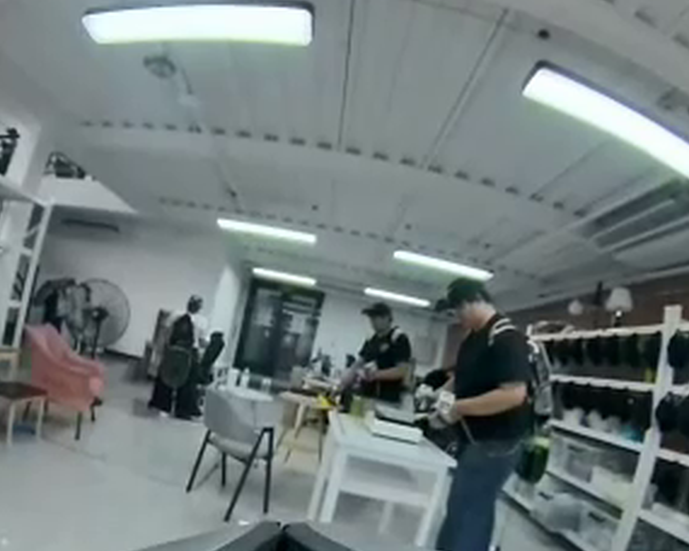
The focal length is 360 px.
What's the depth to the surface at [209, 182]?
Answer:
387 cm.
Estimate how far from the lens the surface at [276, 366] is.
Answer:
437 cm.
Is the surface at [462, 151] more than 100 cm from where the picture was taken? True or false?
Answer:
True.
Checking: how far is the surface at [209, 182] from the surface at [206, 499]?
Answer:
323 cm.
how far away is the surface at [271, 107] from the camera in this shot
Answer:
258 cm.
